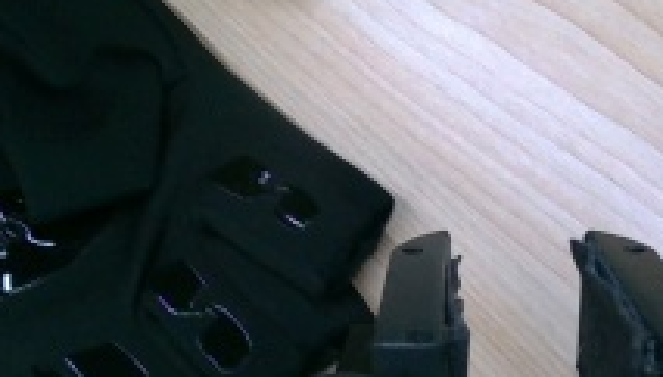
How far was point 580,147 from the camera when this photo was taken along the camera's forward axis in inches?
6.90

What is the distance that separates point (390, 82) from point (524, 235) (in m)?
0.058

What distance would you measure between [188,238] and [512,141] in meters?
0.088

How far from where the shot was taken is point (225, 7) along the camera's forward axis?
214 millimetres

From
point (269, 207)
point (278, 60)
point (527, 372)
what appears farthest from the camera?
point (278, 60)

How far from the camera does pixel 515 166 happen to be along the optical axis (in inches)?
6.96

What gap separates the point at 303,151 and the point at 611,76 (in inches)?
3.46

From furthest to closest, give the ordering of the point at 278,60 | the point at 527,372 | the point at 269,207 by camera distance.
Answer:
the point at 278,60 > the point at 269,207 > the point at 527,372

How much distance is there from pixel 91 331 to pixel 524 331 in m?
0.105

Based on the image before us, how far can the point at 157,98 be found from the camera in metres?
0.199

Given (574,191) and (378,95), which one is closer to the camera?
(574,191)

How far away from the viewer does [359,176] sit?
0.179m

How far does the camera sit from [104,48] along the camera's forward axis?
208 millimetres

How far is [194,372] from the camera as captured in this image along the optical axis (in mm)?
165

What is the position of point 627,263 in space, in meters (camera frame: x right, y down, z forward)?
(0.041, 0.010, 0.088)

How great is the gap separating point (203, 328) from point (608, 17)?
0.140m

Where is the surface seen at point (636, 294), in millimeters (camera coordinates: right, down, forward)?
(37, 13, 78)

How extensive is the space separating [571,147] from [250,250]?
0.088 metres

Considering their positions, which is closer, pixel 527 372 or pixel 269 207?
pixel 527 372

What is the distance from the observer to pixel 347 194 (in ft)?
0.580

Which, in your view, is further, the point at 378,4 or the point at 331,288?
the point at 378,4

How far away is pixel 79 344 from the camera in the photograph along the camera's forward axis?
174 mm

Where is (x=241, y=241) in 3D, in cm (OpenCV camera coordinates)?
(-2.2, 1.4, 17.6)
